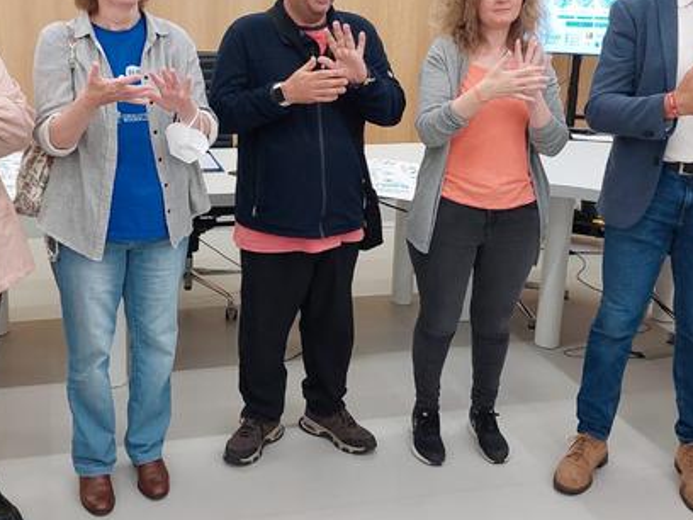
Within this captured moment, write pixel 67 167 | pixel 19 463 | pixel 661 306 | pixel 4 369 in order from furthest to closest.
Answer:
1. pixel 661 306
2. pixel 4 369
3. pixel 19 463
4. pixel 67 167

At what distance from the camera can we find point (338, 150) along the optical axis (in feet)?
7.80

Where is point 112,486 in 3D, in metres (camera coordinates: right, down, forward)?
(-0.69, 0.67, 2.52)

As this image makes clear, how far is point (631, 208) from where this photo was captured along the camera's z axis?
2.44 m

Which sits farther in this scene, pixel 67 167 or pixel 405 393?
pixel 405 393

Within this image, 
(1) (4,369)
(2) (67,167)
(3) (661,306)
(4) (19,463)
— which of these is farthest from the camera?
(3) (661,306)

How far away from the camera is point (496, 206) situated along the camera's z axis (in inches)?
96.9

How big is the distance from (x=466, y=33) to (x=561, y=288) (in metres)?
1.64

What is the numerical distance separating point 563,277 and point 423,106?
5.22 feet

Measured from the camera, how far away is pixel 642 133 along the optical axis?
2.31m

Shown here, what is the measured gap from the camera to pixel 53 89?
6.69 ft

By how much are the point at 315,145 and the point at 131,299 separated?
66 cm

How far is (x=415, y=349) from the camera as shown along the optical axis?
9.04ft

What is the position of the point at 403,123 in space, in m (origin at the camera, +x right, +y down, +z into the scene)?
(0.38, -0.93, 5.74)

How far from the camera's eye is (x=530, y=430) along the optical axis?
3.07 m

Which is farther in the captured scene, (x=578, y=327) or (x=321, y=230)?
(x=578, y=327)

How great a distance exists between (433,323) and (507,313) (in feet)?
0.75

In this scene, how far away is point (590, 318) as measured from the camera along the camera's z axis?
4.13 metres

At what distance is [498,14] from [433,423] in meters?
1.30

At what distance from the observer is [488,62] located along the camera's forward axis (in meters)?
2.40

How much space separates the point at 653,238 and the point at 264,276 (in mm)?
1110

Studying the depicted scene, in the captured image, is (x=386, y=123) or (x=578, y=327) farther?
(x=578, y=327)

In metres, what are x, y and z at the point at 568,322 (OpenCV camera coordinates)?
(1.03, 0.28, 4.09)
